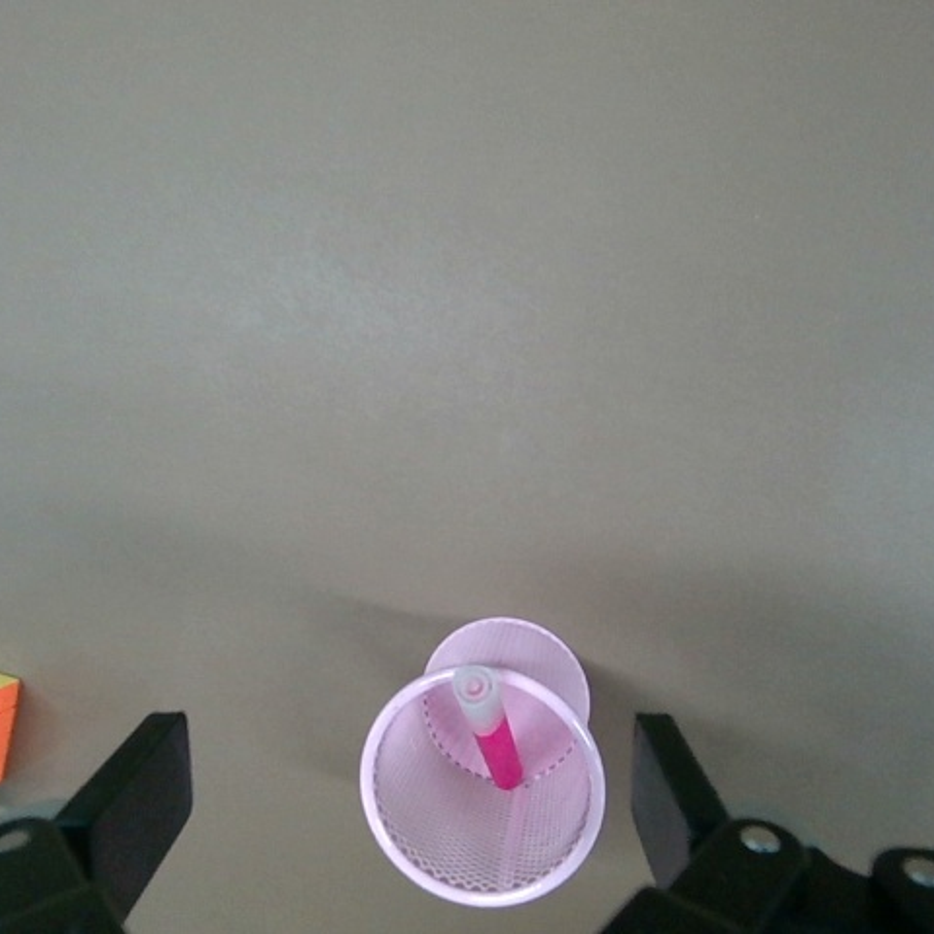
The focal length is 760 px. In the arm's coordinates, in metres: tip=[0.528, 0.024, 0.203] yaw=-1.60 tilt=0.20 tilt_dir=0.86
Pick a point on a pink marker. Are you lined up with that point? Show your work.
Pink marker: pixel (477, 689)
Spot straight below the gripper: (477, 662)
Error right in the image ≈ 0.000 m
Error up in the image ≈ -0.008 m
Image right, in the arm's axes = (cos(yaw), sin(yaw)) = (cos(-1.60), sin(-1.60)) = (-0.029, -1.000)
Image up, in the arm's axes = (-sin(yaw), cos(yaw)) = (1.000, -0.029)
Move = error right × image right + error up × image up = 0.000 × (-0.029, -1.000) + (-0.008) × (1.000, -0.029) = (-0.008, 0.000) m
Goal = tip + move = (0.528, 0.024) + (-0.008, 0.000) = (0.520, 0.024) m
Distance to move = √((-0.008)² + 0.000²) = 0.008 m
Lined up (within 0.02 m)? 0.008 < 0.02, so yes
